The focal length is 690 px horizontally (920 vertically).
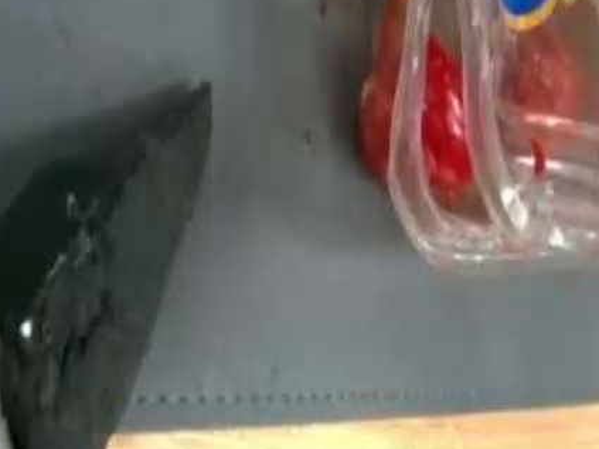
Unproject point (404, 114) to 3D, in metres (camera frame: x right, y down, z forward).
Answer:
(0.022, -0.017, 0.140)

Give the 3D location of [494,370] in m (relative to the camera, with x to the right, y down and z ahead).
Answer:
(0.055, 0.031, 0.190)

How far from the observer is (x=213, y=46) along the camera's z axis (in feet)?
0.445

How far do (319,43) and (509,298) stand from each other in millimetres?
85

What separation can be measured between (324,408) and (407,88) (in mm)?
52

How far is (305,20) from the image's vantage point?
0.153 metres

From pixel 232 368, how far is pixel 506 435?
0.094 m

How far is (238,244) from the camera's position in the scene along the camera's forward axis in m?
0.135

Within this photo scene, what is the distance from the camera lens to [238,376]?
0.436ft

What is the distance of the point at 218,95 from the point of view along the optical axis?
135mm

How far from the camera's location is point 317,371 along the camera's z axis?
14.6 centimetres

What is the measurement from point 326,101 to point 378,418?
0.054 metres

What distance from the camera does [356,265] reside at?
0.156m

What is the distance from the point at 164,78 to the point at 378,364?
68mm

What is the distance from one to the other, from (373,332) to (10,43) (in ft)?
0.282

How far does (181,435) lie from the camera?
12.4cm

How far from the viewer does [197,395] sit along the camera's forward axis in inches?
4.99

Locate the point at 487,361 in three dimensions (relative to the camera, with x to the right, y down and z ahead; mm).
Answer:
(52, 28, 188)
